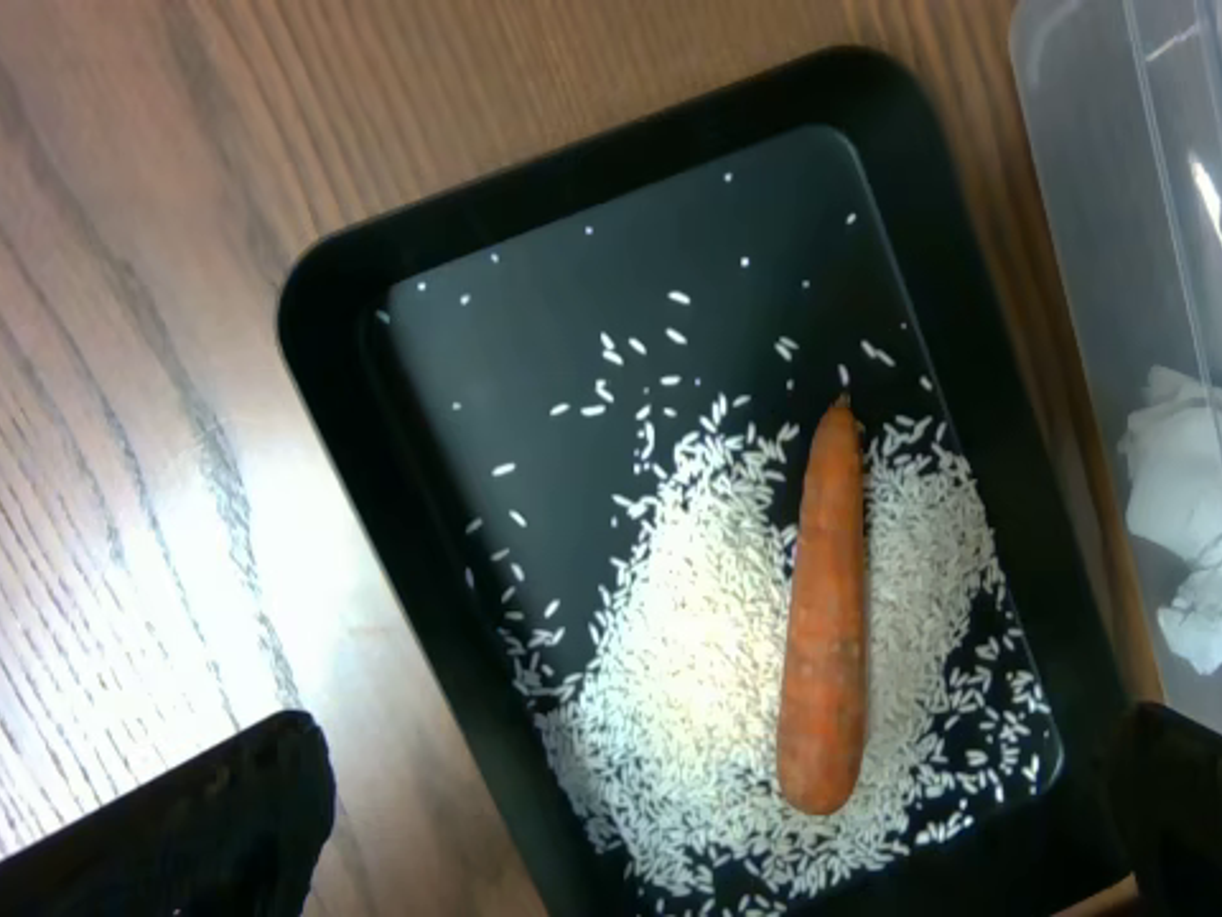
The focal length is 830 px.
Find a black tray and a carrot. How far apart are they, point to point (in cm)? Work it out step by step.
Black tray: pixel (436, 370), depth ≈ 25.4 cm
Carrot: pixel (826, 640), depth ≈ 25.6 cm
Difference in the image plane ≈ 14.6 cm
Depth difference = 25.6 - 25.4 = 0.2 cm
Total distance = sqrt(difference in the image plane^2 + depth difference^2) = sqrt(14.6^2 + 0.2^2) = 14.6 cm
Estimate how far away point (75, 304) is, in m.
0.241
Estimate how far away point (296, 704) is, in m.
0.263
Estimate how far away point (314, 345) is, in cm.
22.6
